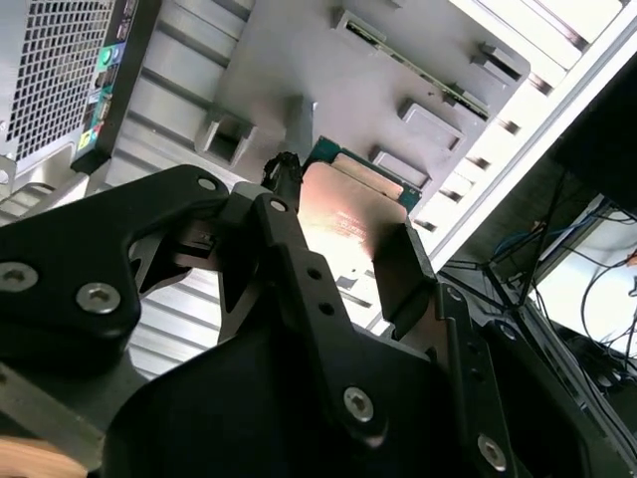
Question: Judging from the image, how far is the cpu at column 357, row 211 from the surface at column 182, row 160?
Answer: Close to 261 millimetres.

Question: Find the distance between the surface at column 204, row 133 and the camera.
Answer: Maybe 340 millimetres.

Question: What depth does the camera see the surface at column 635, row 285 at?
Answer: Depth: 1372 millimetres.

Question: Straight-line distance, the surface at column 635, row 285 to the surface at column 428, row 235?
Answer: Estimated: 1400 millimetres.

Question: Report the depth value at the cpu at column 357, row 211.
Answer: About 152 millimetres from the camera.

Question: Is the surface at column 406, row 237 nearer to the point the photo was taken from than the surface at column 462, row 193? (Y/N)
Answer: Y

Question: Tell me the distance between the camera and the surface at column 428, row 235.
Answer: Close to 412 millimetres.

